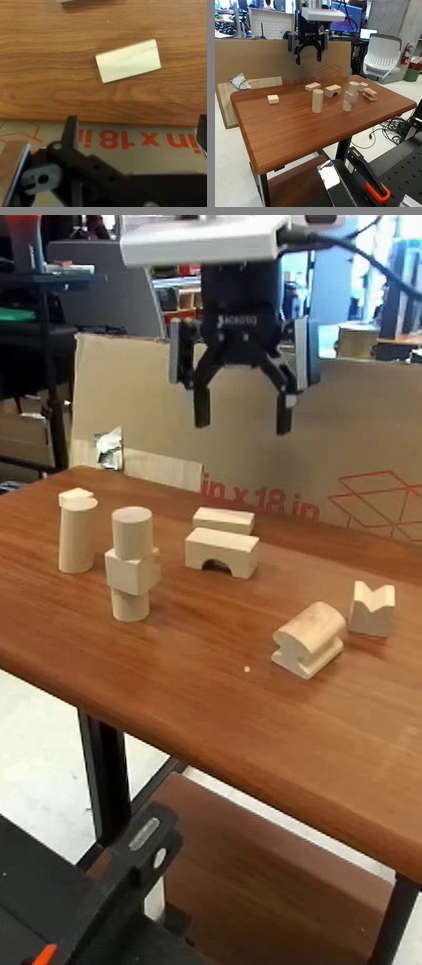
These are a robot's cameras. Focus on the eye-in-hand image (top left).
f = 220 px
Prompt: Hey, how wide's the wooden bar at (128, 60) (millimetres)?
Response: 31 mm

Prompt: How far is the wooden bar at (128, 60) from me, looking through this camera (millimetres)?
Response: 230 mm

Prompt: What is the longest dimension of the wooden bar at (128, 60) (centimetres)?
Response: 6 cm

